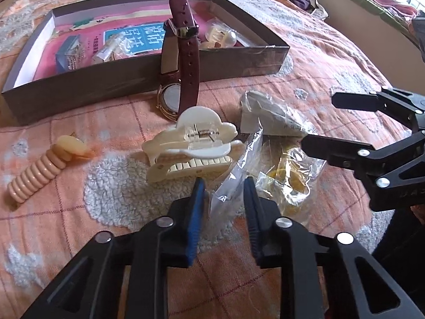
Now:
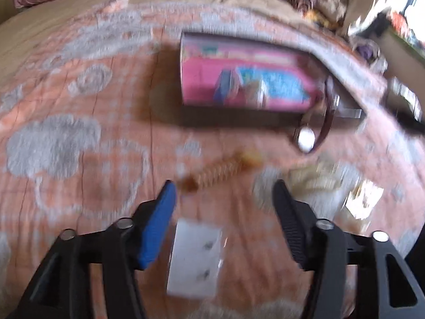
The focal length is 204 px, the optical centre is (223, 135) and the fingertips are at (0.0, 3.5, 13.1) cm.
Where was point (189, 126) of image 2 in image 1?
[28, 121]
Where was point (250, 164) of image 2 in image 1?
[73, 154]
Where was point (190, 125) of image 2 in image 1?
[28, 120]
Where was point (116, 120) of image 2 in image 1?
out of view
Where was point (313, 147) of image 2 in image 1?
[183, 105]
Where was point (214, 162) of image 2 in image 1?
[35, 161]
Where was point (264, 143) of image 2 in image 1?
[108, 120]
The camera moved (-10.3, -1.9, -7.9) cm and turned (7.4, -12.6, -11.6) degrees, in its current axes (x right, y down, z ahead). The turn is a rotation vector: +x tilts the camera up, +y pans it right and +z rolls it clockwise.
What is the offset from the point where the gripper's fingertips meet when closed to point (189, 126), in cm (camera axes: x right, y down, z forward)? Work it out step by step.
Match in image 1: (28, 121)
Lens distortion: too large to triangulate
Estimated depth: about 22.8 cm
Right of the camera = (x - centre x) * depth / focal length = (189 - 223) * 22.8 / 204 = -3.8 cm
Down from the camera = (y - centre y) * depth / focal length = (126 - 135) * 22.8 / 204 = -1.0 cm
From the fingertips = (right, down, depth) - fingertips = (-3.8, -1.0, 22.8) - (0.0, 3.5, 13.1) = (-3.8, -4.5, 9.7) cm
Would closing now pinch that exact spot? no
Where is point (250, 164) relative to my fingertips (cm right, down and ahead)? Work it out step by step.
Match in image 1: (73, 154)
Lens distortion: too large to triangulate
Estimated depth: about 20.6 cm
Right of the camera = (x - centre x) * depth / focal length = (250 - 223) * 20.6 / 204 = 2.7 cm
Down from the camera = (y - centre y) * depth / focal length = (164 - 135) * 20.6 / 204 = 2.9 cm
From the fingertips = (right, down, depth) - fingertips = (2.7, 2.9, 20.6) - (0.0, 3.5, 13.1) = (2.7, -0.6, 7.5) cm
Would closing now pinch that exact spot? no
